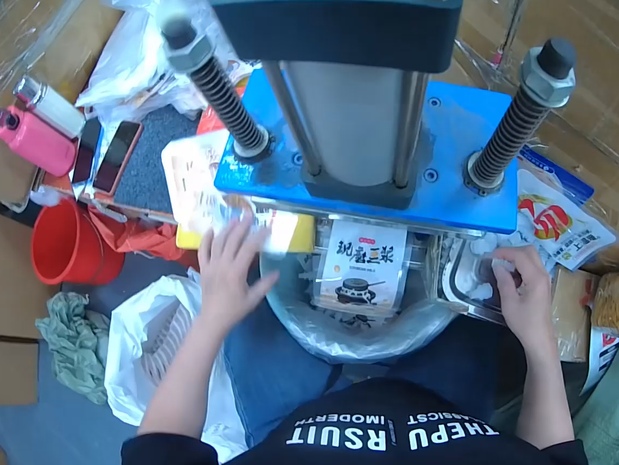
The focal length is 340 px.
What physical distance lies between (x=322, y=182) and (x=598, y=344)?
450mm

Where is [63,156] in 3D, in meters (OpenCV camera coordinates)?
(-0.562, -0.155, 0.595)

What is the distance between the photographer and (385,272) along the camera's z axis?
39.7cm

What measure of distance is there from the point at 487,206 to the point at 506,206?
1.6cm

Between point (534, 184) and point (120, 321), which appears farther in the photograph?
point (120, 321)

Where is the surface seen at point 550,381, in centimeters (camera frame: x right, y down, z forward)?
(27.2, 18.0, 28.2)

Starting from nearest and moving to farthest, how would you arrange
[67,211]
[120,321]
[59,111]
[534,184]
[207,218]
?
1. [534,184]
2. [207,218]
3. [59,111]
4. [120,321]
5. [67,211]

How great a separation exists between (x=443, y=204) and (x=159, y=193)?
0.481 m

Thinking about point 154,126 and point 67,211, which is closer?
point 154,126

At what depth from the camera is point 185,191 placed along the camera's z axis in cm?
46.3

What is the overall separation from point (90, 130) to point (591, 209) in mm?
910

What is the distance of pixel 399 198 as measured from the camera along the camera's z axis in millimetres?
207

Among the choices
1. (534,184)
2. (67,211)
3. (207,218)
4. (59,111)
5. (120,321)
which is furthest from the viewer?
(67,211)

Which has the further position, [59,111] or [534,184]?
[59,111]

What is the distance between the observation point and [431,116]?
9.36 inches

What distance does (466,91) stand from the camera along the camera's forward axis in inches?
9.24

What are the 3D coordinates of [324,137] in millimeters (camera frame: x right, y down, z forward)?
(8, -49, 167)

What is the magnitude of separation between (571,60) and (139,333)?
95.4 centimetres

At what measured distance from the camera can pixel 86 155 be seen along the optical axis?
24.57 inches

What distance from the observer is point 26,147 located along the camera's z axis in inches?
19.64

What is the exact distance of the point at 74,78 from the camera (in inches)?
24.27

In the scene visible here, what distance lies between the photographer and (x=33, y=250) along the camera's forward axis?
1.057 meters

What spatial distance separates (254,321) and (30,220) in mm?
1298
